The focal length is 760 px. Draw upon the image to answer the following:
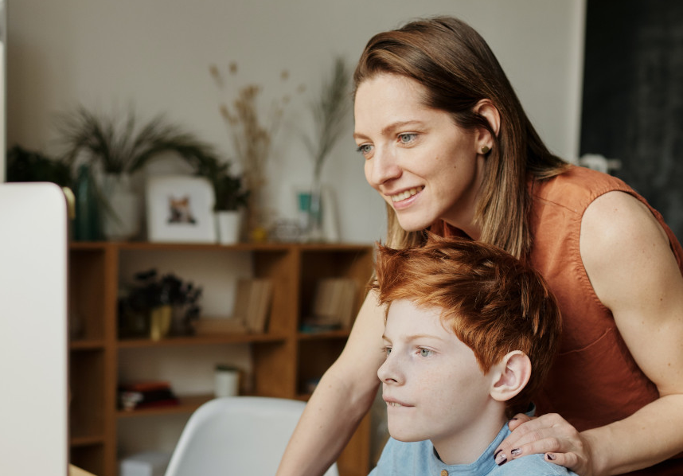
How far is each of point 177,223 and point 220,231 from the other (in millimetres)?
199

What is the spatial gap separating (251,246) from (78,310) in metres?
0.83

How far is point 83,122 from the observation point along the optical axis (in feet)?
11.2

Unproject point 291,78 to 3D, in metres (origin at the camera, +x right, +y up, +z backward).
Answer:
(-0.26, 0.84, -3.99)

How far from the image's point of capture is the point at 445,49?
1156 mm

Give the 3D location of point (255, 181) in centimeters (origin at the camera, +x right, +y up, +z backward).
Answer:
(-44, 29, -389)

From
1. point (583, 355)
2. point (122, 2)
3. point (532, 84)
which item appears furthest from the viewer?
point (532, 84)

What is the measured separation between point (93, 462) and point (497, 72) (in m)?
2.78

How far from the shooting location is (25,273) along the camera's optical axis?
0.59 m

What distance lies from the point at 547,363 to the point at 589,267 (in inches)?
7.1

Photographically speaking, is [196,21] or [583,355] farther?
[196,21]

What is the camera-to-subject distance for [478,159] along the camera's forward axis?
3.96ft

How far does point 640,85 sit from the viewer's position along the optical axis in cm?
440

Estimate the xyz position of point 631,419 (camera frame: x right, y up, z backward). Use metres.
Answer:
(0.41, -0.26, -1.09)

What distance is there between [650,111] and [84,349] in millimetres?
3280

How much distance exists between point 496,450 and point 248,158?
3.05 meters

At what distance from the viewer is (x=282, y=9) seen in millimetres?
3970

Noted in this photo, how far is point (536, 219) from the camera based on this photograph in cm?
119

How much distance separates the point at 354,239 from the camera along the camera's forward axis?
4258mm

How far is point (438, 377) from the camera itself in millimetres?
937

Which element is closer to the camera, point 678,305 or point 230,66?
point 678,305

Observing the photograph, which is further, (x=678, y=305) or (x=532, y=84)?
(x=532, y=84)

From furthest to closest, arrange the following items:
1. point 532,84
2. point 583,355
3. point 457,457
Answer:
point 532,84 > point 583,355 > point 457,457
